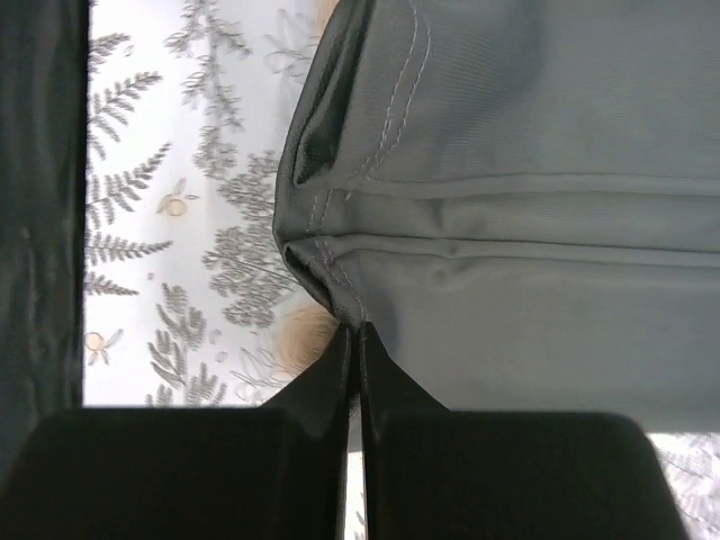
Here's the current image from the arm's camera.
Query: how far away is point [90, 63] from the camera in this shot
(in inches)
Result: Around 7.3 in.
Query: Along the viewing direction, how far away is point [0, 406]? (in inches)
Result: Around 8.0 in.
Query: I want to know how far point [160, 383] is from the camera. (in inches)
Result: Around 8.2 in.
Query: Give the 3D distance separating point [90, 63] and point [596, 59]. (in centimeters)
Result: Around 22.3 cm.
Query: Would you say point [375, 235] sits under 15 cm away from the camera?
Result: No.
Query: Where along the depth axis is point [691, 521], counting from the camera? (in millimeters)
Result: Around 246 mm.
